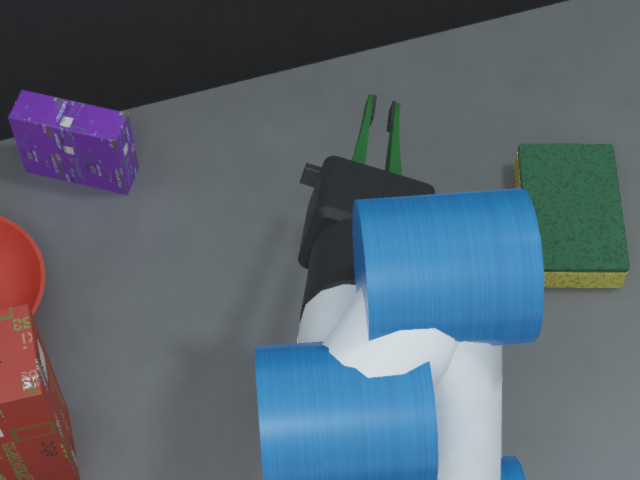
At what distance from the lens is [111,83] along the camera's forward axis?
1277 millimetres

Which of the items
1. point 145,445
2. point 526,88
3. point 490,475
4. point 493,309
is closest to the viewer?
point 493,309

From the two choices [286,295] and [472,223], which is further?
[286,295]

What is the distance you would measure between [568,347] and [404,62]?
11.38 inches

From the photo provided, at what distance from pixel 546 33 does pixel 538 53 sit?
0.078 ft

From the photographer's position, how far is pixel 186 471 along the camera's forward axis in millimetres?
912

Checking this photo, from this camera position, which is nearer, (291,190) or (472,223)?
(472,223)

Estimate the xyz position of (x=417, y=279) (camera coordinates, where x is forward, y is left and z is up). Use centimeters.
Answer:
(62.5, -4.6, -1.9)

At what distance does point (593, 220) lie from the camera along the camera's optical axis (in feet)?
3.237

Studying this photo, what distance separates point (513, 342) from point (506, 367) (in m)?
0.301

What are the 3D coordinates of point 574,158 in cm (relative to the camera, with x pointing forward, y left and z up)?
(101.7, -19.5, 6.2)

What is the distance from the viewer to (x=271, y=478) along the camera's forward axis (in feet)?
2.075

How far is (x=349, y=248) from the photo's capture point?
2.391ft

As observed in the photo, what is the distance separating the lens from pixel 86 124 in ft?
3.220

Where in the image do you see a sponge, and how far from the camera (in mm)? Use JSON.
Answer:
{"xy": [576, 212], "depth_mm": 990}

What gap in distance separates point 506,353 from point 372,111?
0.209 m

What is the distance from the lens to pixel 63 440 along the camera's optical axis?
2.775 feet

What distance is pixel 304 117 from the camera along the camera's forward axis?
42.33 inches
